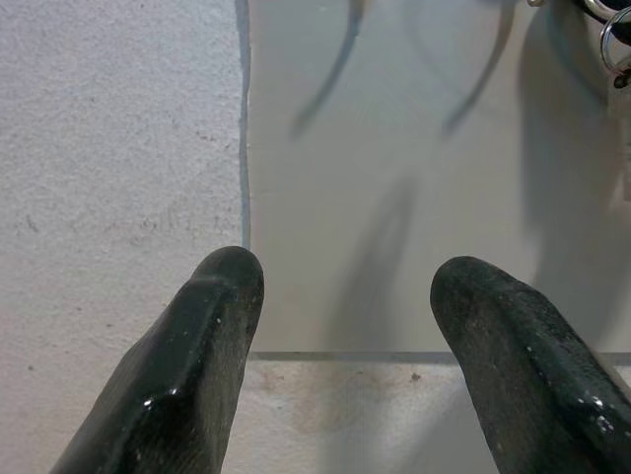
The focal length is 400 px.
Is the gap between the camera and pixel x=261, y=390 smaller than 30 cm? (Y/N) Y
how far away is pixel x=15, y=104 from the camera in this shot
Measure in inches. 6.6
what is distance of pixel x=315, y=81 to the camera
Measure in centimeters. 17.1
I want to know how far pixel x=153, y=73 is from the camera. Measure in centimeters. 16.8
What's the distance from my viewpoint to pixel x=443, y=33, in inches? 6.6
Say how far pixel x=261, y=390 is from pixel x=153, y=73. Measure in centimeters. 17.0
